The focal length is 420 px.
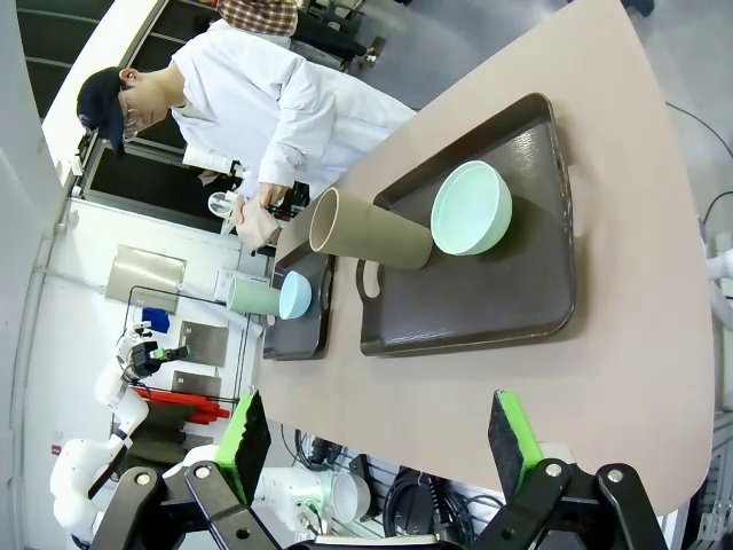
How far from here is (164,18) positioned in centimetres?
375.0

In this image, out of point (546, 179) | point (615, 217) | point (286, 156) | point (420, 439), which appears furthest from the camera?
point (286, 156)

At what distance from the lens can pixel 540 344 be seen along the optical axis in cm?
42.5

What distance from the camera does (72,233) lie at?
3.526 meters

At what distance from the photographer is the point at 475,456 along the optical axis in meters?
0.490

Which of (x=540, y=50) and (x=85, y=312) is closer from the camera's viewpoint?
(x=540, y=50)

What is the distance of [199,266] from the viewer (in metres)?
4.051

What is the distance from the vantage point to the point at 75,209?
139.79 inches

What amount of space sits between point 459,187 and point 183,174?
4202mm

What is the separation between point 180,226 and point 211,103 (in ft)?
11.270

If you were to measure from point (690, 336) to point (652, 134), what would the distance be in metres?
0.195

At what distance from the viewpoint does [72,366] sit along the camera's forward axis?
11.063 feet

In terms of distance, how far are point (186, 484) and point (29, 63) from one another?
5.100 metres

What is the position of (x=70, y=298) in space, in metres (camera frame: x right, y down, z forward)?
(-2.832, 0.107, 3.453)

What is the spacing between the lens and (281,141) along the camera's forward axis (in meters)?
0.869

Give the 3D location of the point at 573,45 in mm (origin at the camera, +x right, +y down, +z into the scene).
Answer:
(275, -308, 418)

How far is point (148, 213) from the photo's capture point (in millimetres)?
3910

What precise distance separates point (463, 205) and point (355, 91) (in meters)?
0.559

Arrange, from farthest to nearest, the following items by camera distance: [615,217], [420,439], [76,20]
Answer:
[76,20] → [420,439] → [615,217]

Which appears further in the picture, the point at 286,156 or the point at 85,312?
the point at 85,312

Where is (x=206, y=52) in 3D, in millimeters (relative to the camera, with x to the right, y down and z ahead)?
(-354, -555, 832)

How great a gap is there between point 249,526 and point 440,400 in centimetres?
54.0

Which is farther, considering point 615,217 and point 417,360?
point 417,360
